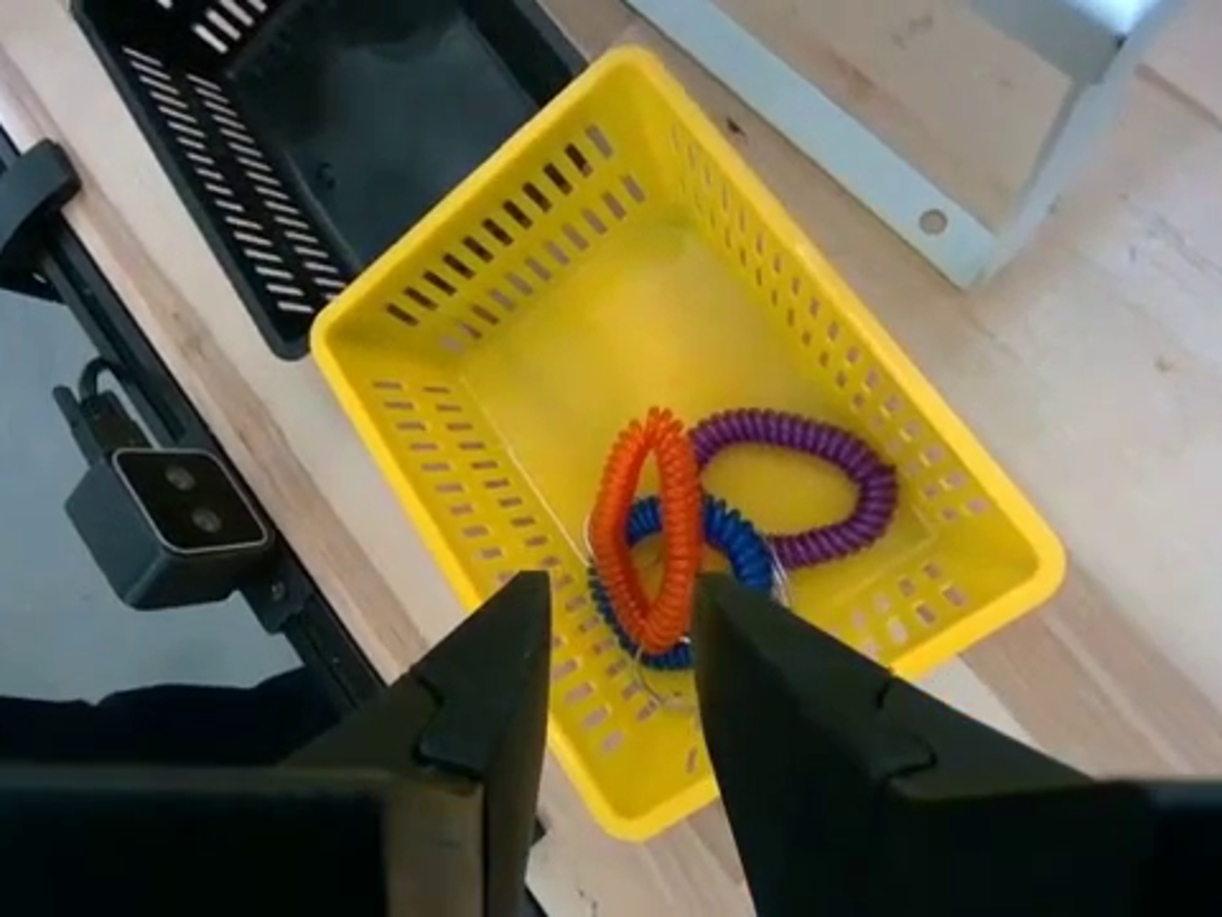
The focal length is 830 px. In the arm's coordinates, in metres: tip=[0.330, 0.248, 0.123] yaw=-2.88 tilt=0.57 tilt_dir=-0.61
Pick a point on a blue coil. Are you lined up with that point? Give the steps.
Blue coil: pixel (737, 543)
Spot straight below the gripper: (761, 558)
Offset right in the image ≈ -0.003 m
Offset up in the image ≈ 0.004 m
Image right, in the arm's axes = (cos(yaw), sin(yaw)) = (cos(-2.88), sin(-2.88)) = (-0.966, -0.259)
Image up, in the arm's axes = (-sin(yaw), cos(yaw)) = (0.259, -0.966)
Move = offset right · image right + offset up · image up = -0.003 · (-0.966, -0.259) + 0.004 · (0.259, -0.966) = (0.004, -0.003) m
Goal = tip + move = (0.330, 0.248) + (0.004, -0.003) = (0.334, 0.245) m
Distance to move = √(0.004² + (-0.003)²) = 0.005 m
Lined up (within 0.02 m)? 0.005 < 0.02, so yes
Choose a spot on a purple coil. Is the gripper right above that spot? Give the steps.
Purple coil: pixel (772, 429)
Spot straight below the gripper: (761, 558)
Offset right in the image ≈ 0.004 m
Offset up in the image ≈ 0.035 m
Image right, in the arm's axes = (cos(yaw), sin(yaw)) = (cos(-2.88), sin(-2.88)) = (-0.966, -0.259)
Image up, in the arm's axes = (-sin(yaw), cos(yaw)) = (0.259, -0.966)
Move = offset right · image right + offset up · image up = 0.004 · (-0.966, -0.259) + 0.035 · (0.259, -0.966) = (0.005, -0.035) m
Goal = tip + move = (0.330, 0.248) + (0.005, -0.035) = (0.335, 0.213) m
Distance to move = √(0.005² + (-0.035)²) = 0.035 m
Lined up (within 0.02 m)? 0.035 ≥ 0.02, so no
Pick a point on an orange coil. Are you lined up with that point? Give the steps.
Orange coil: pixel (653, 620)
Spot straight below the gripper: (761, 558)
Offset right in the image ≈ -0.025 m
Offset up in the image ≈ -0.016 m
Image right, in the arm's axes = (cos(yaw), sin(yaw)) = (cos(-2.88), sin(-2.88)) = (-0.966, -0.259)
Image up, in the arm's axes = (-sin(yaw), cos(yaw)) = (0.259, -0.966)
Move = offset right · image right + offset up · image up = -0.025 · (-0.966, -0.259) + (-0.016) · (0.259, -0.966) = (0.020, 0.022) m
Goal = tip + move = (0.330, 0.248) + (0.020, 0.022) = (0.350, 0.270) m
Distance to move = √(0.020² + 0.022²) = 0.030 m
Lined up (within 0.02 m)? 0.030 ≥ 0.02, so no
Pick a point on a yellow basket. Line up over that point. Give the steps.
Yellow basket: pixel (607, 284)
Spot straight below the gripper: (761, 558)
Offset right in the image ≈ -0.044 m
Offset up in the image ≈ 0.082 m
Image right, in the arm's axes = (cos(yaw), sin(yaw)) = (cos(-2.88), sin(-2.88)) = (-0.966, -0.259)
Image up, in the arm's axes = (-sin(yaw), cos(yaw)) = (0.259, -0.966)
Move = offset right · image right + offset up · image up = -0.044 · (-0.966, -0.259) + 0.082 · (0.259, -0.966) = (0.064, -0.068) m
Goal = tip + move = (0.330, 0.248) + (0.064, -0.068) = (0.394, 0.180) m
Distance to move = √(0.064² + (-0.068)²) = 0.093 m
Lined up already (within 0.02 m)? 0.093 ≥ 0.02, so no
